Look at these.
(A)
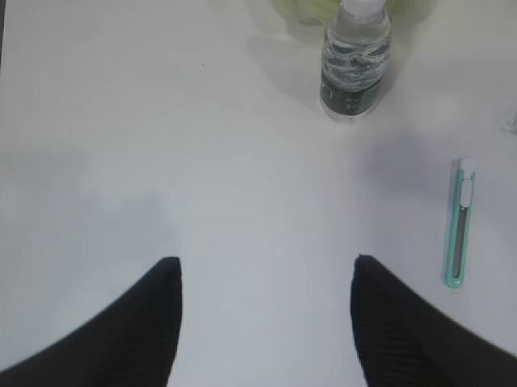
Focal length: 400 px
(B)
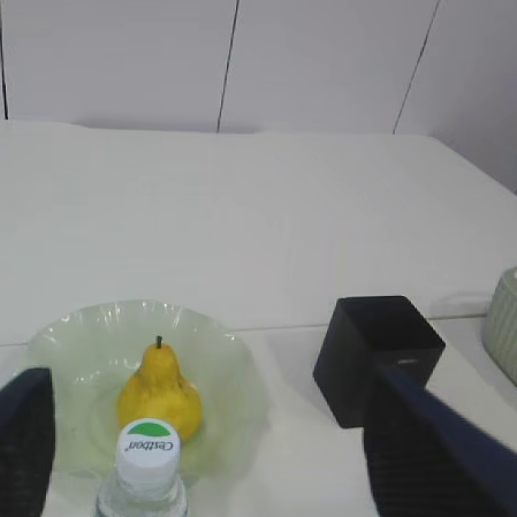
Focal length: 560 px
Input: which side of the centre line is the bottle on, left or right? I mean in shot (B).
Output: left
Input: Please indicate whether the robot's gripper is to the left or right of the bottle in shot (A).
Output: left
